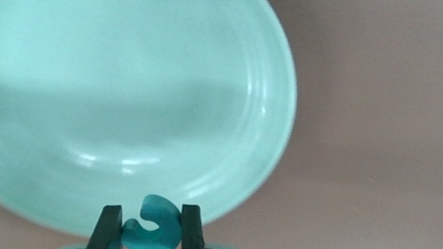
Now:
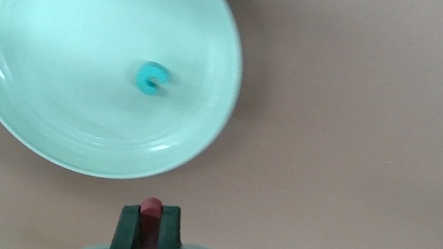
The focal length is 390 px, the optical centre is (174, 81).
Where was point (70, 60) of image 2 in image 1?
[66, 102]
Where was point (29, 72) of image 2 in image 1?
[16, 126]
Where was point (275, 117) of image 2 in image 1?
[338, 126]
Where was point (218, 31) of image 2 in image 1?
[258, 35]
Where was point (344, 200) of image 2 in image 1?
[430, 206]
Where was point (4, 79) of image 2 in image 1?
out of view
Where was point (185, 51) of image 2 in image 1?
[215, 66]
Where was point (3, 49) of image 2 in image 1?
out of view
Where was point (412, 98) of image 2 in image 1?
out of view
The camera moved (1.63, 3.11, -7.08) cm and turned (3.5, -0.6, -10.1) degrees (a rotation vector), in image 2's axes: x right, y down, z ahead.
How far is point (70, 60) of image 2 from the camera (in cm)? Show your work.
Match in image 1: (66, 102)
Lens distortion: small
With the camera's turn undone = (66, 102) rotated by (-3.5, 0.6, 10.1) degrees = (66, 107)
Shift in y = 107 - 60 = 47 px
Pixels from centre = 107 - 81 = 26 px
Depth = (focal length · move down - pixels from centre · move ahead) / shift = (390 · 3.11 - 26 · (-7.08)) / 47 = (1212.9 - (-184.08)) / 47 = 1396.98 / 47 = 29.7 cm
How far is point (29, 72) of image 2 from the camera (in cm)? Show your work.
Match in image 1: (16, 126)
Lens distortion: small
With the camera's turn undone = (16, 126) rotated by (-3.5, 0.6, 10.1) degrees = (12, 122)
Shift in y = 122 - 72 = 50 px
Pixels from centre = 122 - 81 = 41 px
Depth = (focal length · move down - pixels from centre · move ahead) / shift = (390 · 3.11 - 41 · (-7.08)) / 50 = (1212.9 - (-290.28)) / 50 = 1503.18 / 50 = 30.1 cm
